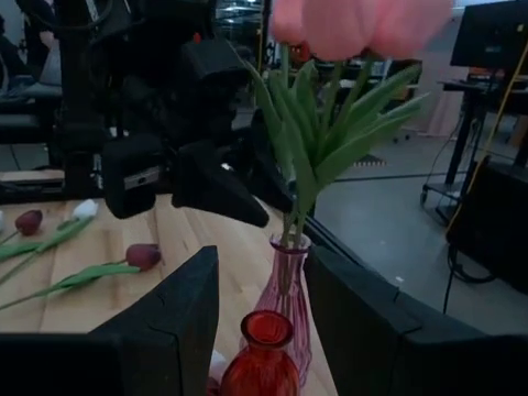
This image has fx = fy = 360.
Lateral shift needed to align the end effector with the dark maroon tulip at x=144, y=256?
left: 126 millimeters
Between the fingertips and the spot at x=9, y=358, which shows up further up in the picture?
the fingertips
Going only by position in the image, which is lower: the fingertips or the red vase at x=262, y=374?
the red vase at x=262, y=374
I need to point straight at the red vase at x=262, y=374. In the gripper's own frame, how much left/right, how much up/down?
right: 10 millimeters; down: 142 millimeters
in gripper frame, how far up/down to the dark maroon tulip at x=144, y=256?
down: 180 millimeters
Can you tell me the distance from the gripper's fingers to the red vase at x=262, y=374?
168 millimeters
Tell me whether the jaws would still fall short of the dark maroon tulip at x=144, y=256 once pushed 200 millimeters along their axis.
yes
